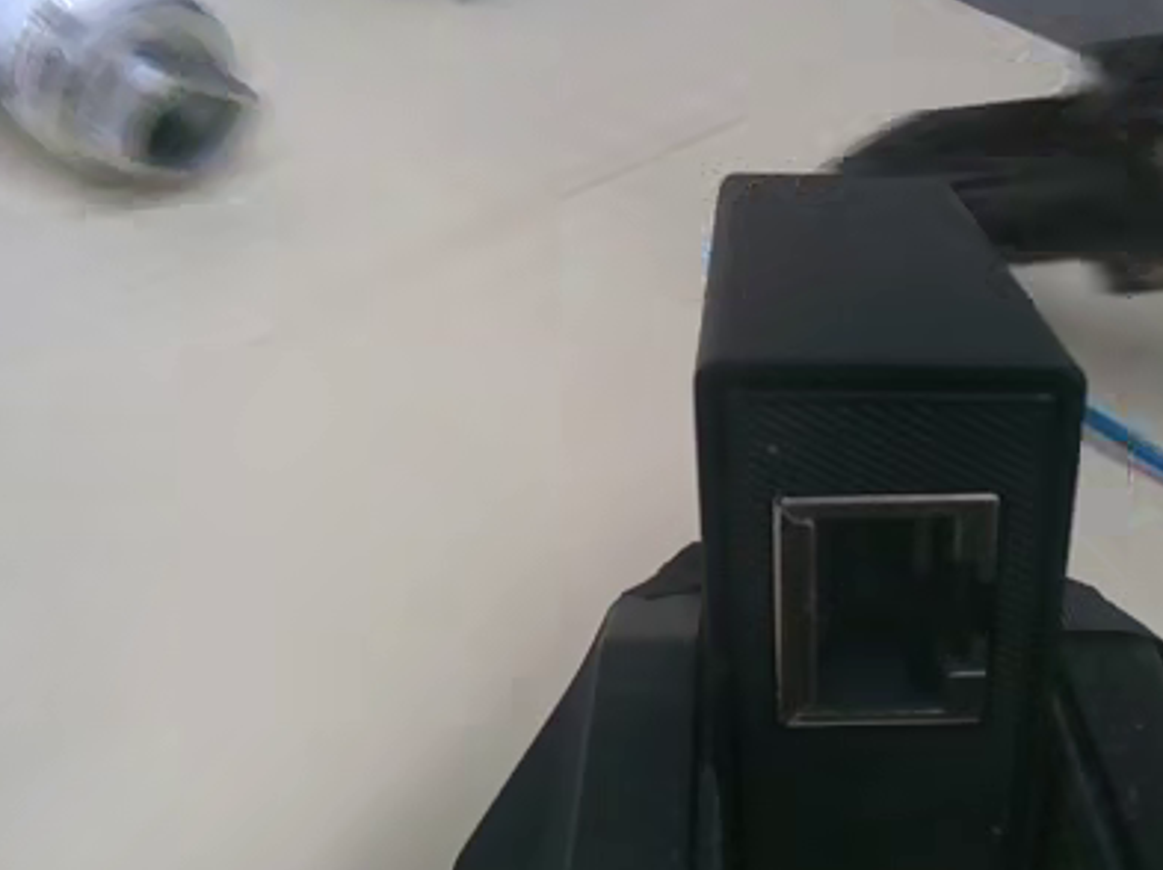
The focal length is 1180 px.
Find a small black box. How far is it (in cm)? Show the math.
Pixel: (889, 400)
Edge pixels: (705, 652), (1054, 652)
Size in the image = 1054 − 705 = 349 px
True size ≈ 2.0 cm
Distance = focal length × true size / size in the image = 1180 × 2.0 / 349 = 6.8 cm
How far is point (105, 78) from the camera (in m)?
0.27
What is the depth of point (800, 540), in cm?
6.6
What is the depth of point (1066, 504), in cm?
6.6
